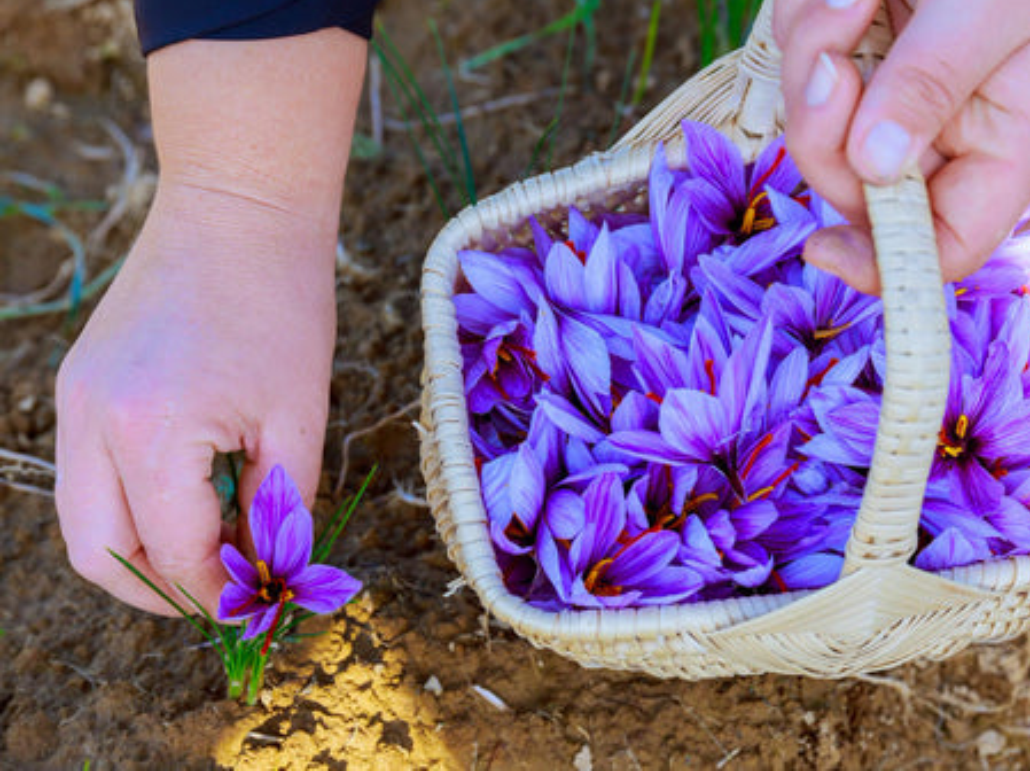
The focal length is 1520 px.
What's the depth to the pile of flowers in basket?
487 mm
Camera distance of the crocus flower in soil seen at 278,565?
466 mm
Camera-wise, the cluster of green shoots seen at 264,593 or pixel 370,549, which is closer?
the cluster of green shoots seen at 264,593
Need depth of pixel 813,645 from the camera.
458 mm
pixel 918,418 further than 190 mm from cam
yes
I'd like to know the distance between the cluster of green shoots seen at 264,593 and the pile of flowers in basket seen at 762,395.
167 mm
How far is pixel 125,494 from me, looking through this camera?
458 mm
